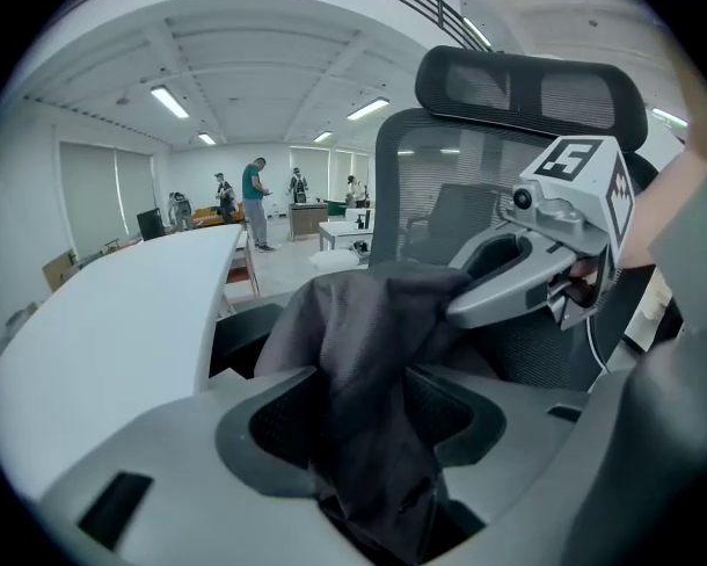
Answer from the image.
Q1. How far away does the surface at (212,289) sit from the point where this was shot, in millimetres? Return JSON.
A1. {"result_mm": 163}

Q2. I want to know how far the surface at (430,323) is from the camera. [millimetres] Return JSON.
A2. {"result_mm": 116}

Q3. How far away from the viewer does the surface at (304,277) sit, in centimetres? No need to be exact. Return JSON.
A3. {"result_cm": 218}

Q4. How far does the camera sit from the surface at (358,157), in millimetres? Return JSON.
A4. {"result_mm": 5107}

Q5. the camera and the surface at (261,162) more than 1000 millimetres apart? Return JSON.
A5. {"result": true}

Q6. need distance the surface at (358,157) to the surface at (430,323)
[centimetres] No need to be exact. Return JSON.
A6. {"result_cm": 655}

